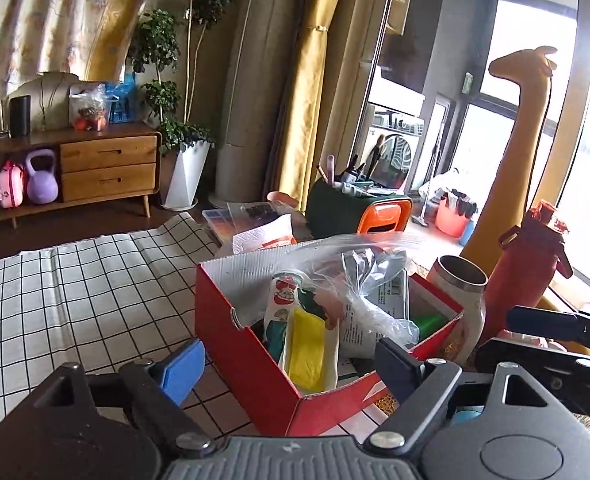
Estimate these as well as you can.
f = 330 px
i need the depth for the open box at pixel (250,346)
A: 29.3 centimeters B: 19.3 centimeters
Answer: A: 29.3 centimeters
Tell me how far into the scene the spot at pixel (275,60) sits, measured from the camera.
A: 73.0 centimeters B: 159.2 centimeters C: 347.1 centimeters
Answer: B: 159.2 centimeters
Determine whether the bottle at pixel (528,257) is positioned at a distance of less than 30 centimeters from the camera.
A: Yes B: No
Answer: B: No
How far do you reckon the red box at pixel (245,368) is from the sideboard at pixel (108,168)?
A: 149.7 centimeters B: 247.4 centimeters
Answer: A: 149.7 centimeters
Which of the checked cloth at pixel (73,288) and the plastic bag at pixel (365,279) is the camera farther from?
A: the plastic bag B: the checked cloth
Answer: B: the checked cloth
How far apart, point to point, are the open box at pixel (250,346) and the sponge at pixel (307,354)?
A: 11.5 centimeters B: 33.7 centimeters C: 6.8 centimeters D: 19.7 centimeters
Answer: C: 6.8 centimeters
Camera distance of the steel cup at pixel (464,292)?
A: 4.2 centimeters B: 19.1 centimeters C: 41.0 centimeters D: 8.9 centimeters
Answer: C: 41.0 centimeters
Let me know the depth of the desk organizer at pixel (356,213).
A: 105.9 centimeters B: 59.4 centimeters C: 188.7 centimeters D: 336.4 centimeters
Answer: B: 59.4 centimeters
